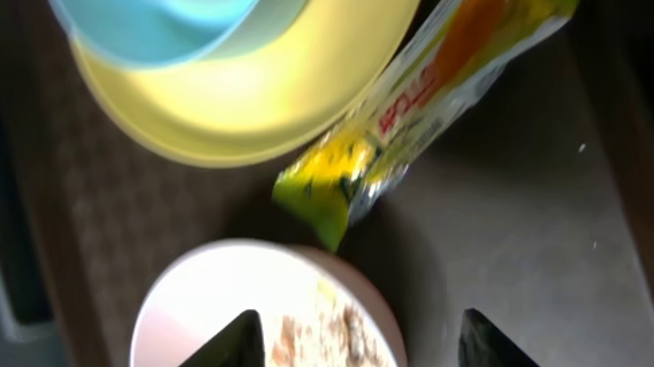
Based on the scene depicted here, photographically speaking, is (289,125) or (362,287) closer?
(362,287)

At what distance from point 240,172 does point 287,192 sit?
0.03 meters

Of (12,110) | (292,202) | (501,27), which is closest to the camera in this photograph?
(501,27)

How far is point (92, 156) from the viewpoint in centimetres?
25.1

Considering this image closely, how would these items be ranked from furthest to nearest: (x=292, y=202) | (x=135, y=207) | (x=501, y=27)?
(x=135, y=207) > (x=292, y=202) > (x=501, y=27)

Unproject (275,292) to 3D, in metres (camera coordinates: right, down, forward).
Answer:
(-0.023, 0.049, 0.197)

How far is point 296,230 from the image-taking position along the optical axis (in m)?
0.20

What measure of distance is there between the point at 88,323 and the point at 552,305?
24.6 centimetres

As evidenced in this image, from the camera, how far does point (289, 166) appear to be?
203 mm

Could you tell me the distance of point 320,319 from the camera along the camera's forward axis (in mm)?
187

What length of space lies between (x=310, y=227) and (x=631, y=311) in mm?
131

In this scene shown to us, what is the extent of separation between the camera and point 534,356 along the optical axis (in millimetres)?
165

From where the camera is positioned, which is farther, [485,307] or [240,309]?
[240,309]

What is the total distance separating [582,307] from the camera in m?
0.16

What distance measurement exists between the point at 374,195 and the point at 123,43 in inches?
4.66

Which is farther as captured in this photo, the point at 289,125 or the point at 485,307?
the point at 289,125

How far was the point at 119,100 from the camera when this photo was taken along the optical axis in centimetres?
22.0

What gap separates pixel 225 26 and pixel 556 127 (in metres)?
0.14

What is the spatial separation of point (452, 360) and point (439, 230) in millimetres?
55

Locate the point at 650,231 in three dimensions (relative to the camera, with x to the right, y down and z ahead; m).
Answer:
(0.115, 0.017, 0.146)

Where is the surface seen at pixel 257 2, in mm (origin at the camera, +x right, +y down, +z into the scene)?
(-23, -62, 150)

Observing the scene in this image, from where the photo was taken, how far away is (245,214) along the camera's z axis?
0.701 feet

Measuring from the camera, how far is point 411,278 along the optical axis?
0.18 m
